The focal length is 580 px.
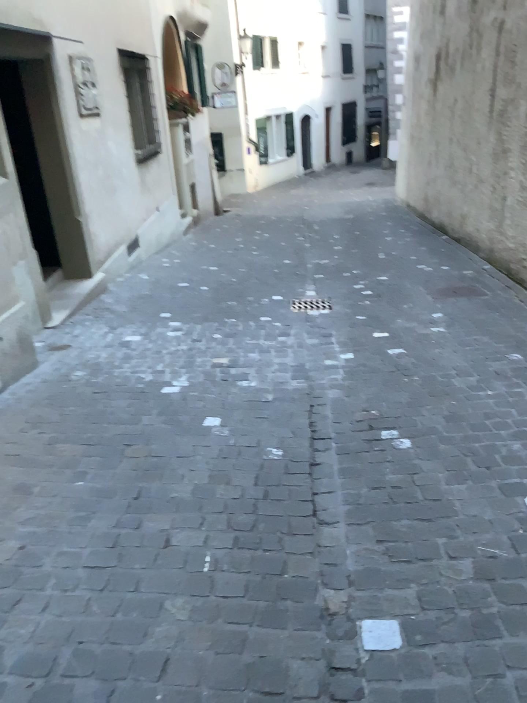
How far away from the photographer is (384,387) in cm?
328

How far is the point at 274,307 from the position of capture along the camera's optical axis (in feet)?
15.8

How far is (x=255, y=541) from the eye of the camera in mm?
2029

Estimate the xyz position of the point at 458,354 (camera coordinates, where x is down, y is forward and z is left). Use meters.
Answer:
(0.07, 3.78, -1.27)

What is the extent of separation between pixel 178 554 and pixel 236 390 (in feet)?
4.83

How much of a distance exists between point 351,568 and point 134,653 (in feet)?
2.32

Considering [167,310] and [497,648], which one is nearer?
[497,648]

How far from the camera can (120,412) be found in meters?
3.08

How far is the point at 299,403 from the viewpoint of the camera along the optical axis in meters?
3.15

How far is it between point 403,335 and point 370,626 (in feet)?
9.14

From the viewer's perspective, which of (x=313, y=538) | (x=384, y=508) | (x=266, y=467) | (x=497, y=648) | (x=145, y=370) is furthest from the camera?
(x=145, y=370)

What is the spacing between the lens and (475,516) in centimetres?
206

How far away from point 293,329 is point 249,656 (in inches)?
116

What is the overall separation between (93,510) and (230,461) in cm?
63

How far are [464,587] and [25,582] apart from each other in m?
1.35

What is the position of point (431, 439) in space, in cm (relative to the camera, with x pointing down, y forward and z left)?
(43, 264, -77)

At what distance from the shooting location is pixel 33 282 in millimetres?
3689

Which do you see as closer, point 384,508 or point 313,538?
point 313,538

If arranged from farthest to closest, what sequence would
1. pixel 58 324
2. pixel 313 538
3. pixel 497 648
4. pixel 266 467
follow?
pixel 58 324 > pixel 266 467 > pixel 313 538 > pixel 497 648

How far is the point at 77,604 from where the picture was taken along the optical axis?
5.71ft

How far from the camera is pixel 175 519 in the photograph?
2156 mm

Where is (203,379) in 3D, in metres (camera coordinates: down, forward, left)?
(0.21, 3.54, 0.36)
